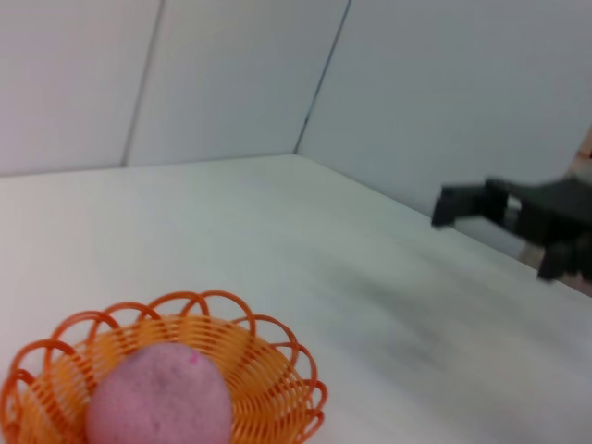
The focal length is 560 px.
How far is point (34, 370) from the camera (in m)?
0.300
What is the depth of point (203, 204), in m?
0.587
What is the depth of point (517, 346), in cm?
53.8
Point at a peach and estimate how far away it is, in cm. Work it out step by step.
Position in the image: (158, 398)
Edges: (94, 393), (228, 393)
Apparent size = 228 − 94 = 134 px
Actual size ≈ 5.8 cm
Depth = focal length × actual size ÷ apparent size = 560 × 5.8 ÷ 134 = 24.2 cm
